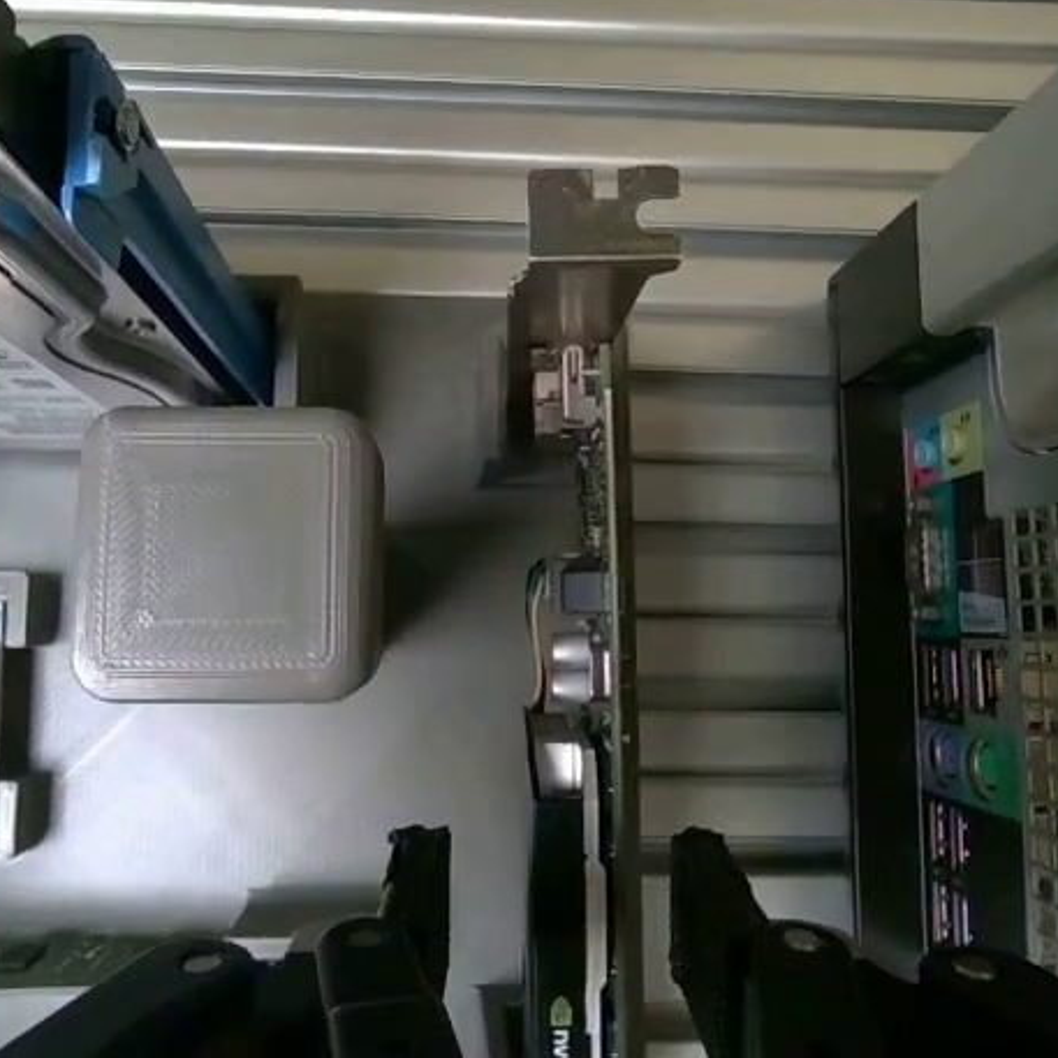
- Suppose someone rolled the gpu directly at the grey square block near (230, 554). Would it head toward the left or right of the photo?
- Left
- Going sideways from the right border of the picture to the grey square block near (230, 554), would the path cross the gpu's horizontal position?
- Yes
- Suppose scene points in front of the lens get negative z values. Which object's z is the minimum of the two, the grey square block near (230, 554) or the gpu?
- The gpu
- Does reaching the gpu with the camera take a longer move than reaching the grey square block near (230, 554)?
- Yes
